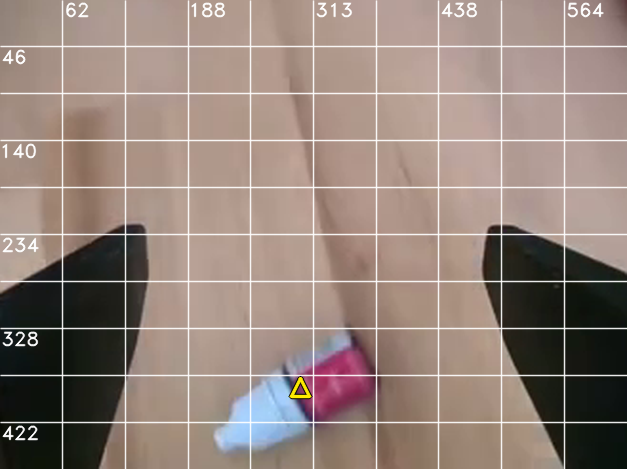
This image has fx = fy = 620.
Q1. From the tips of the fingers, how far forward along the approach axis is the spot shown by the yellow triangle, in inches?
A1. 1.6 inches

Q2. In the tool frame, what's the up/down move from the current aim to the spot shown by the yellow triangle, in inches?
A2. down 2.5 inches

